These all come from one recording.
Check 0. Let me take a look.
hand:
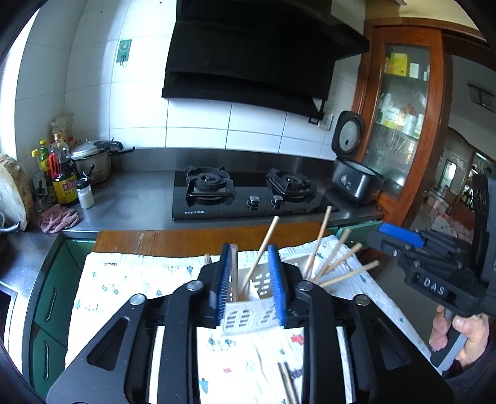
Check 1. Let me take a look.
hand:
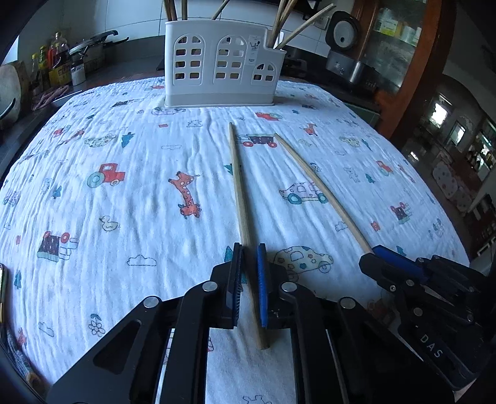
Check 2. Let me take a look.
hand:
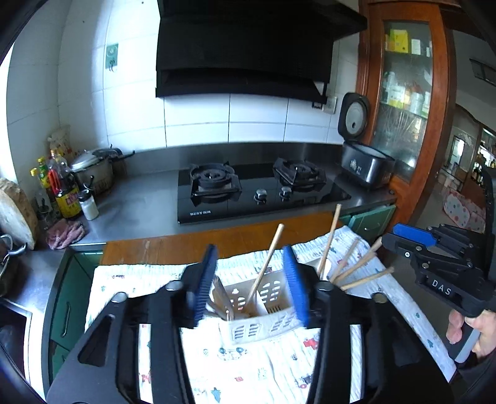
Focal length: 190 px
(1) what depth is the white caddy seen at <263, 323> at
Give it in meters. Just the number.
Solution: 0.234
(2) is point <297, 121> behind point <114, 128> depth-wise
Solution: yes
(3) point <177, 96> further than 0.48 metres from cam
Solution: yes
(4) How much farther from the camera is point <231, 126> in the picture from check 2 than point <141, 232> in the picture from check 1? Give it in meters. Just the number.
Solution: 0.827
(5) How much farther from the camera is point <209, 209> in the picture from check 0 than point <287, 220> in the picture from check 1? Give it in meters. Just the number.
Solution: 0.551
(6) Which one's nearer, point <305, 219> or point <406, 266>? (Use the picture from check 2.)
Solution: point <305, 219>
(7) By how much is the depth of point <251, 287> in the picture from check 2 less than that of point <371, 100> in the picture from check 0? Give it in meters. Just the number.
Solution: 0.716
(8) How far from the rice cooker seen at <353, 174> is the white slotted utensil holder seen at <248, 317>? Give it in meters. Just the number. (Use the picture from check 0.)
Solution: 0.939
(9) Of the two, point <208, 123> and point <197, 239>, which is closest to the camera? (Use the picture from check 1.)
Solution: point <197, 239>
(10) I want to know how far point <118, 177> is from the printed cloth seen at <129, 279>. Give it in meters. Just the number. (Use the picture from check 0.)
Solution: 0.662
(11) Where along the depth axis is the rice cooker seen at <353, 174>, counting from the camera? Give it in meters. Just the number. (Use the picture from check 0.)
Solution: 0.934
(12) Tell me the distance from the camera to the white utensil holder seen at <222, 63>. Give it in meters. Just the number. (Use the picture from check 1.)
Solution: 0.229
